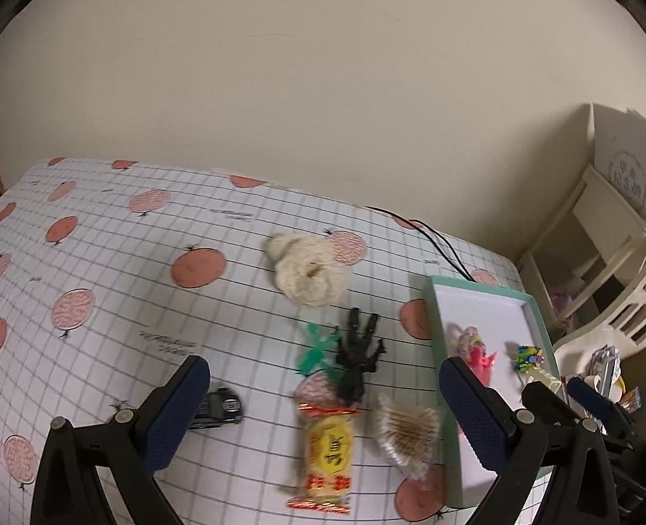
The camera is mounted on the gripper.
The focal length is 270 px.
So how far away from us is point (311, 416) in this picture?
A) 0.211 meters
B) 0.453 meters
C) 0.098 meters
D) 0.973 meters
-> A
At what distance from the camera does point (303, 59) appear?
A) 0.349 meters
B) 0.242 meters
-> A
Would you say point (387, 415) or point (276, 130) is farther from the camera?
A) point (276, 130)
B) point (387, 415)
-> A
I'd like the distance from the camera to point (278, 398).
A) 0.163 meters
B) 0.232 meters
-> B
